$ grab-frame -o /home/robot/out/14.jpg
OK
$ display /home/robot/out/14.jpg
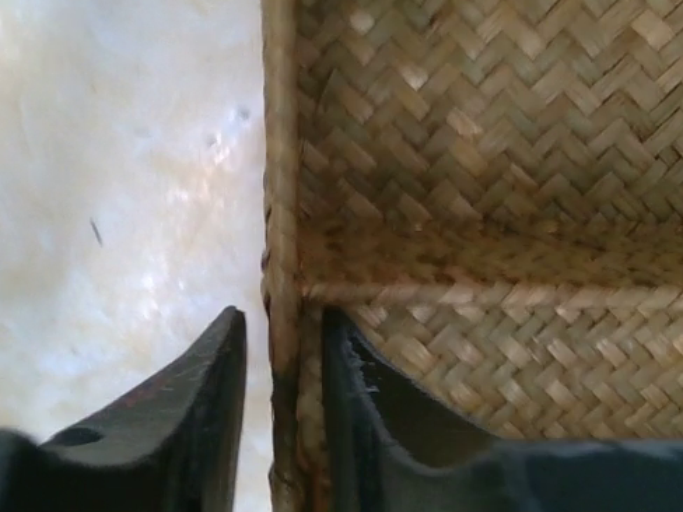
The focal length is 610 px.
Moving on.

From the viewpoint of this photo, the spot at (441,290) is 11.6 cm away.
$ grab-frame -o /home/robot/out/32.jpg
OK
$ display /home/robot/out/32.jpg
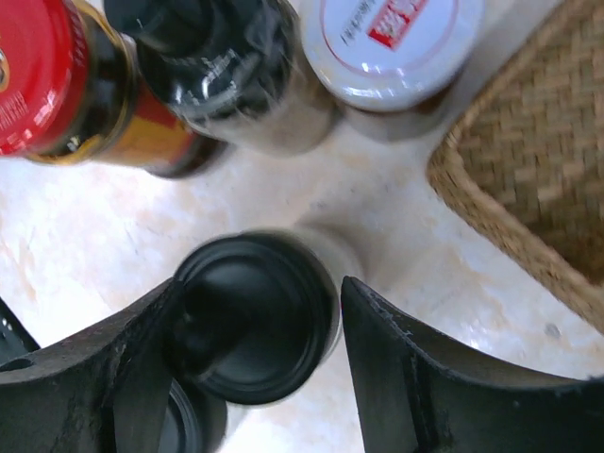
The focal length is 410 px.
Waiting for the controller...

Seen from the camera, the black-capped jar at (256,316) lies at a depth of 12.7 cm.
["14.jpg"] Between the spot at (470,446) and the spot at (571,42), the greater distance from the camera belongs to the spot at (571,42).
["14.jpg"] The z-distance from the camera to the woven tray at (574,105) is 16.7 cm.
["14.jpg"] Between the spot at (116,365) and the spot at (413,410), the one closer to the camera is the spot at (413,410).
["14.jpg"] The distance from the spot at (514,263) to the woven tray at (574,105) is 5.9 cm.
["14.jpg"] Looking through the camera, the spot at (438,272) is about 12.6 cm away.
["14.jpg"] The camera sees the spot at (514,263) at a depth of 13.5 cm.
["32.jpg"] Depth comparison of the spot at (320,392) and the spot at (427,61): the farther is the spot at (320,392).
